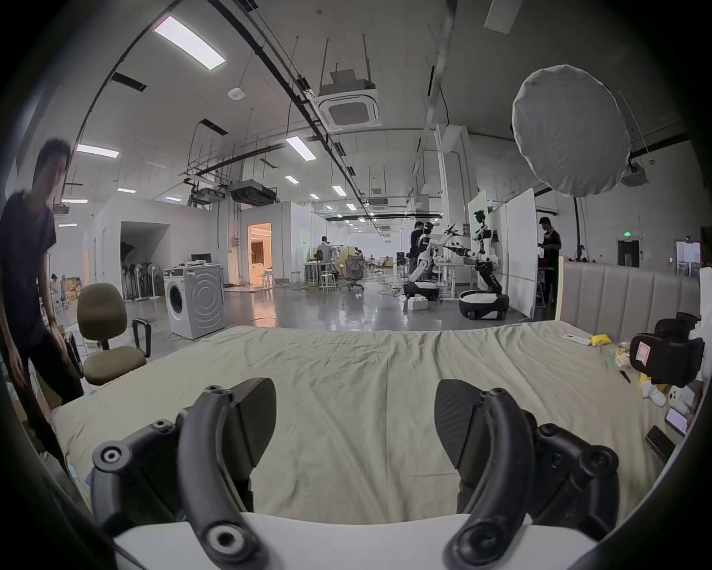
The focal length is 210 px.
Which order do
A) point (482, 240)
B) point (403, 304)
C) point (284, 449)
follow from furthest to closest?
point (403, 304) > point (482, 240) > point (284, 449)

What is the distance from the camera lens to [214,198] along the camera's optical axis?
20.021ft

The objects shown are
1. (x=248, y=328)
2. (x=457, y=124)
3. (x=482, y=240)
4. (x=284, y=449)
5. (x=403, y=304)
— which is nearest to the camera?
(x=284, y=449)

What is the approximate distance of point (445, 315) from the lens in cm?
294.4

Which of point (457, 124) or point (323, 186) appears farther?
point (323, 186)

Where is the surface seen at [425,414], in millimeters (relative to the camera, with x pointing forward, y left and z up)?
(417, -161, -299)

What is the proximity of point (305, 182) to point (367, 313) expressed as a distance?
6396 mm

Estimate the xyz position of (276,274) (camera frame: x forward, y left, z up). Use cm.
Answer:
(709.8, 282.4, 39.3)

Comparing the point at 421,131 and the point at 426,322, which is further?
the point at 421,131

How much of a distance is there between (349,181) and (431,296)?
5.07 metres

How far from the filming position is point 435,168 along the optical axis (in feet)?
20.32

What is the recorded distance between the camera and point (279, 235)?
7038 mm

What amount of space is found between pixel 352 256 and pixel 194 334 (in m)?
4.03

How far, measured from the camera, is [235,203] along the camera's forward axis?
22.278 ft

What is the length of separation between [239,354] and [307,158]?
5.13m

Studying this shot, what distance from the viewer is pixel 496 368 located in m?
0.57

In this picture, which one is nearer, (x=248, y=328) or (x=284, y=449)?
(x=284, y=449)

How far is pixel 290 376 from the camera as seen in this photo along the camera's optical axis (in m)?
0.61

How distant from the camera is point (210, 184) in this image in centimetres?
530.3

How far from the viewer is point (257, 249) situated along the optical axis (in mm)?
7366

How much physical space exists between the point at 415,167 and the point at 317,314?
6213mm

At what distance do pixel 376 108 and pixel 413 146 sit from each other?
4.19 meters

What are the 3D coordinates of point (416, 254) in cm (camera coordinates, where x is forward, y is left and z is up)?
(439.6, -129.5, 67.1)
